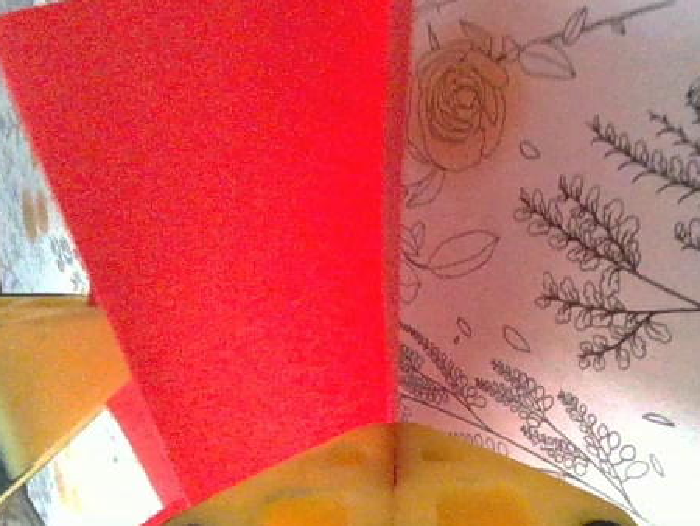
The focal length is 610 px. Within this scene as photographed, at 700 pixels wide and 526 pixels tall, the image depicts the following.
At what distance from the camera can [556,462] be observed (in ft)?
0.38

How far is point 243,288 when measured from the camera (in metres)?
0.12

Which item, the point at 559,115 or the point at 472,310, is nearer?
the point at 559,115

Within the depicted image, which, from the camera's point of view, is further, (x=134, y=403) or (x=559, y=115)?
(x=134, y=403)

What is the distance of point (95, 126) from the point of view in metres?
0.11

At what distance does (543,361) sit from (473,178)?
0.04 meters

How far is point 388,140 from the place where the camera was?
0.11 metres

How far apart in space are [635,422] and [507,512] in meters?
0.04

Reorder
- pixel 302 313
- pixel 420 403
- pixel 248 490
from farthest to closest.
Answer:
pixel 420 403
pixel 302 313
pixel 248 490

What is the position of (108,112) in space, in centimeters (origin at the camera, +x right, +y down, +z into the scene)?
(-4.2, -2.6, 10.6)

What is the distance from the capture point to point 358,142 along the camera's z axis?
115 millimetres

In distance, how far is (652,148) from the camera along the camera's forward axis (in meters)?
0.09

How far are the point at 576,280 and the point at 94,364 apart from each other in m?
0.11

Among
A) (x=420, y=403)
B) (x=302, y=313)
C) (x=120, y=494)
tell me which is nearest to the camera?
(x=302, y=313)

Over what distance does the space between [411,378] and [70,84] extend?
0.10 meters

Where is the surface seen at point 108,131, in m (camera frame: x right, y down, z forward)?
(-0.042, -0.023, 0.107)

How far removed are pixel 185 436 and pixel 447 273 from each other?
62mm

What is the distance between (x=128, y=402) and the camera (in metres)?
0.16

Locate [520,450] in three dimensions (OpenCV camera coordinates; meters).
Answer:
(0.034, 0.038, 0.123)

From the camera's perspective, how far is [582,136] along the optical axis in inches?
3.96

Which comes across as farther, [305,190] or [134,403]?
[134,403]

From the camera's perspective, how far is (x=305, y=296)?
119mm
